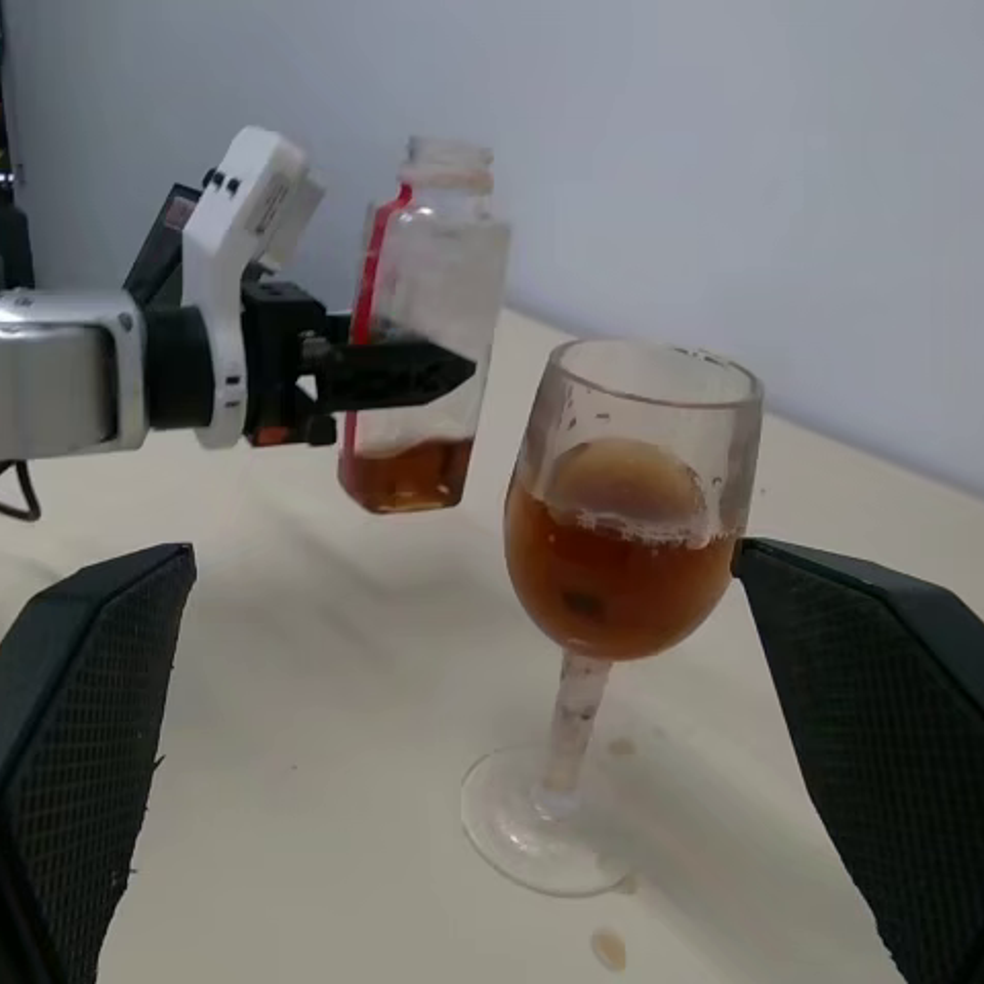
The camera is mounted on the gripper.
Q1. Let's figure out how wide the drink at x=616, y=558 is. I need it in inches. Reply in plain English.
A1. Something like 2.3 in.

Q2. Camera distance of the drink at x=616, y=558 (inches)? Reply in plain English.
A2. It's 8.6 in away.

